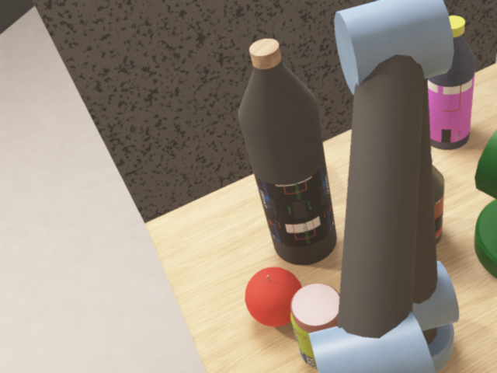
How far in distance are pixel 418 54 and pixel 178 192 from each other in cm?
77.1

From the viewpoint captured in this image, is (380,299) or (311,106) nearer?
(380,299)

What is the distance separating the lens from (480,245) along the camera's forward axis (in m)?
0.71

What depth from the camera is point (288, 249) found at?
0.76 meters

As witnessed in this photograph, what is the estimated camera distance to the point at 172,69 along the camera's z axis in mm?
966

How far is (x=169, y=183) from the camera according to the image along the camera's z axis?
1.11 m

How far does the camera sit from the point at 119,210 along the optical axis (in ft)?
7.26

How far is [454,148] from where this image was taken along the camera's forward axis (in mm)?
868

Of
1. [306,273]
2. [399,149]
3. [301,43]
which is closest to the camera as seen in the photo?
[399,149]

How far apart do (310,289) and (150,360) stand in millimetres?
1233

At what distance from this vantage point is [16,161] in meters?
2.56

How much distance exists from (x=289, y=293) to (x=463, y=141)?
376 millimetres

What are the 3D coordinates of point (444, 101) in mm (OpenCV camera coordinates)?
(270, -117, 809)

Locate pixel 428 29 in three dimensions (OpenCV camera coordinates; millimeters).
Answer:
(126, -109, 411)

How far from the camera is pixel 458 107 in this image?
0.81 metres

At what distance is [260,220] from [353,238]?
0.45m

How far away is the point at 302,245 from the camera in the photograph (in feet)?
2.45

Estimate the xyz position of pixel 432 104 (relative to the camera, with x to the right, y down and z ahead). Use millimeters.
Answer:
(259, -115, 826)

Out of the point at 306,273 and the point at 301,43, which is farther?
the point at 301,43

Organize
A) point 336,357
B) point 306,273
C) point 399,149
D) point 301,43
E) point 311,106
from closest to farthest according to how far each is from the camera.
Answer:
point 336,357 → point 399,149 → point 311,106 → point 306,273 → point 301,43

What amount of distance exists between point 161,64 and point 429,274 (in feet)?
1.89

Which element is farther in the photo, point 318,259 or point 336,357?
point 318,259

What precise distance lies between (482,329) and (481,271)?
0.08 metres
